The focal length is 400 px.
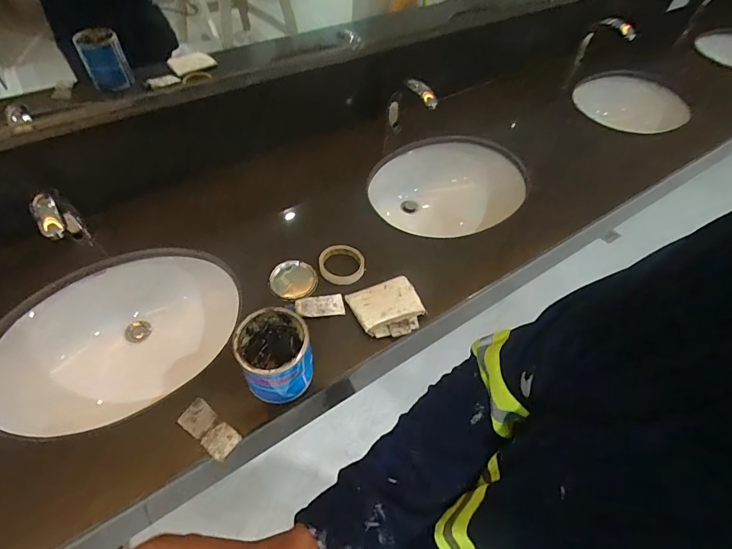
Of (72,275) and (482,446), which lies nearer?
(482,446)

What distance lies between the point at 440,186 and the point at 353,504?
1.058 meters

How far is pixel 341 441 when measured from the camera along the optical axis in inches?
54.75

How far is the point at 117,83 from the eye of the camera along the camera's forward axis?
3.770 feet

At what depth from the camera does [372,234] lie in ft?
3.637

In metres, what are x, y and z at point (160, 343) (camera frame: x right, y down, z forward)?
(-0.470, 0.157, 0.907)

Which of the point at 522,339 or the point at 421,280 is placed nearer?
the point at 522,339

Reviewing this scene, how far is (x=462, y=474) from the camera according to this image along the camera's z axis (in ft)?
1.074

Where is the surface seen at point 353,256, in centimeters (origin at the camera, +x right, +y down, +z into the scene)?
(-2.7, -3.7, 83.8)

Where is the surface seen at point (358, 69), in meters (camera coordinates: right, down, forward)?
(-0.020, -0.565, 1.090)

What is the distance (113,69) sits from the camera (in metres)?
1.114

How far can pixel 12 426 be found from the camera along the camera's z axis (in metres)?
0.694

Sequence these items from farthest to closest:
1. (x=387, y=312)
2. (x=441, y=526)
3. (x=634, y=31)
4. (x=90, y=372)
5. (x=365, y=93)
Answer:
1. (x=634, y=31)
2. (x=365, y=93)
3. (x=90, y=372)
4. (x=387, y=312)
5. (x=441, y=526)

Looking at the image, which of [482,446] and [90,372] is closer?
[482,446]

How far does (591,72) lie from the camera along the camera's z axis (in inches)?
58.48

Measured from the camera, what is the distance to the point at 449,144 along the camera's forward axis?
1139 millimetres

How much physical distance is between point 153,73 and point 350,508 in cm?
131.2

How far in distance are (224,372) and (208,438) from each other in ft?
0.353

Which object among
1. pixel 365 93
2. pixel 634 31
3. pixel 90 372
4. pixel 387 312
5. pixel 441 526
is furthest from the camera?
pixel 634 31

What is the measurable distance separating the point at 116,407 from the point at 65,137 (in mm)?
545

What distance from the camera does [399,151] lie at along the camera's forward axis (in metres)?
1.111

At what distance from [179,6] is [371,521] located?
2.595 meters

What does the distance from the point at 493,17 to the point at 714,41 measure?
87.2 cm
